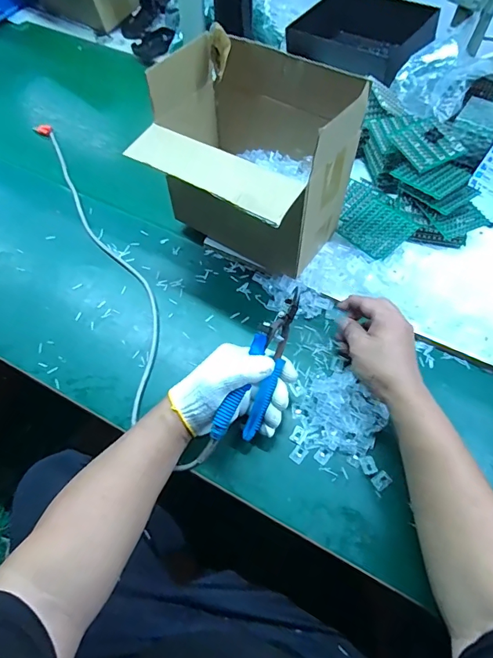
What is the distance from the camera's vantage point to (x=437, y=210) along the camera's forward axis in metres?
0.62

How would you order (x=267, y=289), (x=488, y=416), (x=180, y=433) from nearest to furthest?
1. (x=180, y=433)
2. (x=488, y=416)
3. (x=267, y=289)

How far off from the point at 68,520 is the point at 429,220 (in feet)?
1.96

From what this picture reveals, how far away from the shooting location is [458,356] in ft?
1.91

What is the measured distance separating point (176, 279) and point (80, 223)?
0.651 feet

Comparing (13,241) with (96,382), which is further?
(13,241)

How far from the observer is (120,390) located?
56.2 centimetres

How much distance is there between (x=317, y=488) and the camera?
0.51 meters

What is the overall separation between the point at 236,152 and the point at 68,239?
0.30 metres

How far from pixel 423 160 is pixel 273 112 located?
233 mm

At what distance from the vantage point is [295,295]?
0.51 meters

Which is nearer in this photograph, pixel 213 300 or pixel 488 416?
pixel 488 416

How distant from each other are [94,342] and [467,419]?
19.60 inches

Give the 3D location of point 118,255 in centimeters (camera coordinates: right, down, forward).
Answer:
(-20.0, -11.5, 68.0)

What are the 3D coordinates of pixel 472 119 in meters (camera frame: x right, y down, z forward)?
(0.341, -0.315, 0.656)

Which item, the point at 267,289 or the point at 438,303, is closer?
the point at 438,303

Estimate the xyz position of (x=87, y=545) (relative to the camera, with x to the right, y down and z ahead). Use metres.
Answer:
(-0.149, 0.204, 0.411)

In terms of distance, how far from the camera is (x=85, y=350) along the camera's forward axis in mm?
597

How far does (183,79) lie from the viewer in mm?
569

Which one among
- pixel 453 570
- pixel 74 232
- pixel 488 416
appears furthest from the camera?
pixel 74 232

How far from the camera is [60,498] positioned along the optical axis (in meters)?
0.43

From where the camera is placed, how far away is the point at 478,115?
657 mm

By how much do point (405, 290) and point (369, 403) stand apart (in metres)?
0.16
